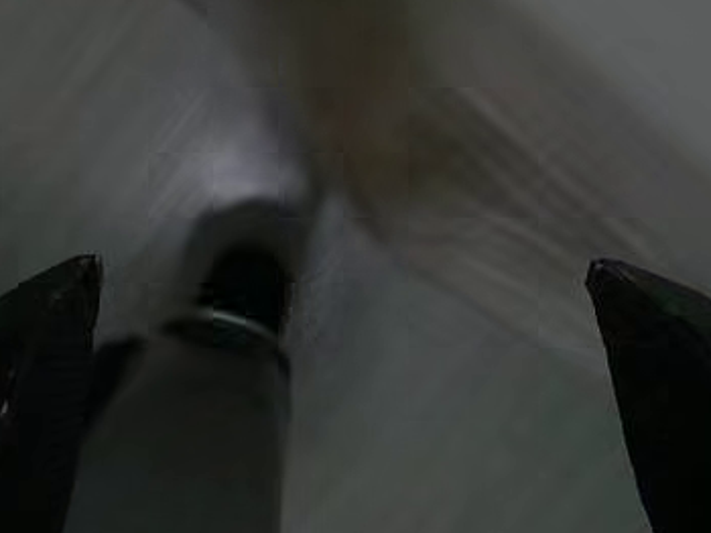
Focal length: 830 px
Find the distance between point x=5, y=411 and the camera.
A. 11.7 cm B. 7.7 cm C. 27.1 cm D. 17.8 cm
B. 7.7 cm
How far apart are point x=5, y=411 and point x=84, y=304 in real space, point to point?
3.0 cm.
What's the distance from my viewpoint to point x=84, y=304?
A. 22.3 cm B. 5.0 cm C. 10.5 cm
C. 10.5 cm
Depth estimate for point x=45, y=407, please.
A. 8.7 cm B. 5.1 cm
A. 8.7 cm
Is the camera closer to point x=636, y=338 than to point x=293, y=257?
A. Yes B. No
A. Yes
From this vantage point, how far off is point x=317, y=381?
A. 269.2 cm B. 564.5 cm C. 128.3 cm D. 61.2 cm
D. 61.2 cm
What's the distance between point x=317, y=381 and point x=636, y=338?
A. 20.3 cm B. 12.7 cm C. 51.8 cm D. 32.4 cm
C. 51.8 cm
